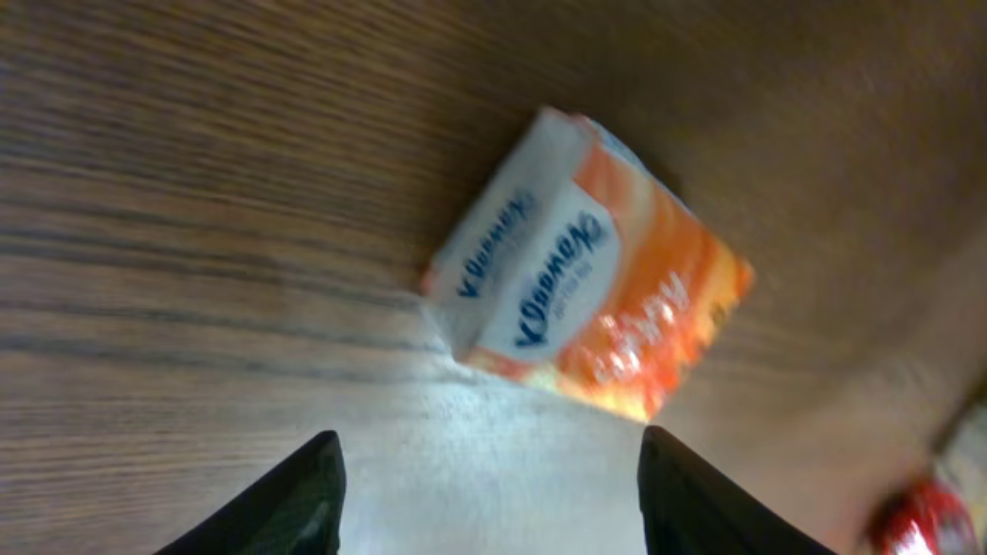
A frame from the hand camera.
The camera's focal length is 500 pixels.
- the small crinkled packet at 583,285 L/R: Right.
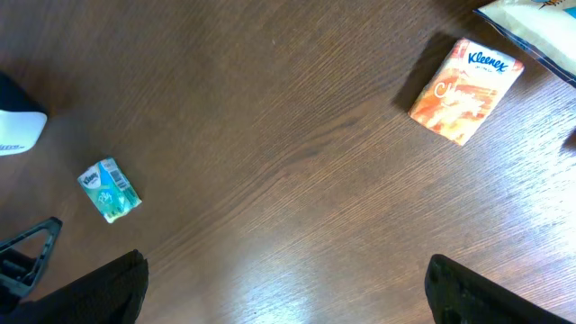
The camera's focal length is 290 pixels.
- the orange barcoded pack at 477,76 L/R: Right.
